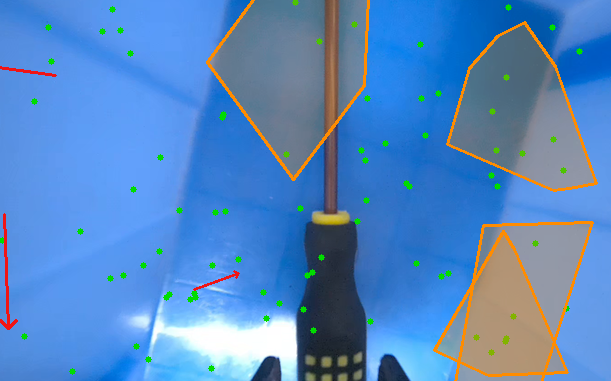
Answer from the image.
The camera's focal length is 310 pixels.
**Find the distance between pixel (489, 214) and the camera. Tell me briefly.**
It's 123 millimetres away.

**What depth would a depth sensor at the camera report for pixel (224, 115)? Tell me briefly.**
About 114 millimetres from the camera.

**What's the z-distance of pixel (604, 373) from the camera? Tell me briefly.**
Around 76 millimetres.

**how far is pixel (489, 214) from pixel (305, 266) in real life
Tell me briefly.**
Around 79 millimetres, point to point.

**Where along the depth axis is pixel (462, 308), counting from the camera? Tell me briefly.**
Pixel (462, 308) sits about 128 millimetres away.

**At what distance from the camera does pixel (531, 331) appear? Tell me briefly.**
Maybe 100 millimetres.

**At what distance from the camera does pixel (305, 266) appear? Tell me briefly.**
I'd estimate 124 millimetres.

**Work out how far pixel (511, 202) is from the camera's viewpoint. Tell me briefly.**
Maybe 120 millimetres.

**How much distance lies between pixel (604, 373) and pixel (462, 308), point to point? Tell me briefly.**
Around 54 millimetres, point to point.

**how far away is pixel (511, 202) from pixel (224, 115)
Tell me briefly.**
Just about 118 millimetres.

